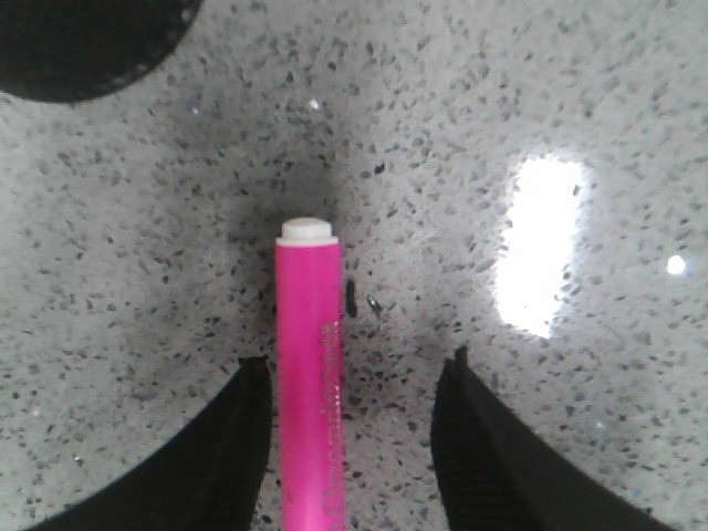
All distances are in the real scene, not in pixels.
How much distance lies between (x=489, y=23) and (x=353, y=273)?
0.071 metres

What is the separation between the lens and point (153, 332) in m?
0.148

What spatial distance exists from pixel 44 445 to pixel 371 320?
0.321 feet

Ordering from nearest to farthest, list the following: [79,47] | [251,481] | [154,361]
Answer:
[251,481]
[79,47]
[154,361]

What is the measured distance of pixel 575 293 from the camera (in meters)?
0.137

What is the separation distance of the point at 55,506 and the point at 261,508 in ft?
0.196

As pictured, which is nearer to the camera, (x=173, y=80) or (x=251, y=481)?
(x=251, y=481)

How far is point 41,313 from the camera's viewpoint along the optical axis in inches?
5.92

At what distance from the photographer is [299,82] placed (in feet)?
0.459

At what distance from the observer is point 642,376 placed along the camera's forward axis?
0.137m

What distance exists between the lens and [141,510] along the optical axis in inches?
2.51

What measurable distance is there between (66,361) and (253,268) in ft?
0.192

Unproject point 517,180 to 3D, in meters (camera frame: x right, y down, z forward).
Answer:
(0.040, -0.016, 0.136)

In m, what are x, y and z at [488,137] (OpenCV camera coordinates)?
(0.033, -0.026, 0.137)

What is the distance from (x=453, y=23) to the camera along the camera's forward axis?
136mm

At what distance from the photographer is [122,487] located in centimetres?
6.9

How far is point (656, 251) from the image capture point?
13.5 centimetres

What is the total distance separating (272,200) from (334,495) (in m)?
0.073

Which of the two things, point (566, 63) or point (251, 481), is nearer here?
point (251, 481)

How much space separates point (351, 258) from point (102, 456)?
88 mm

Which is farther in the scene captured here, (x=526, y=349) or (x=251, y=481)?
(x=526, y=349)

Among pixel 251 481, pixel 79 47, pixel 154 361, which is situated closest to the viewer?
pixel 251 481

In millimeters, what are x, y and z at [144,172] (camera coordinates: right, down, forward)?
(-56, -19, 145)
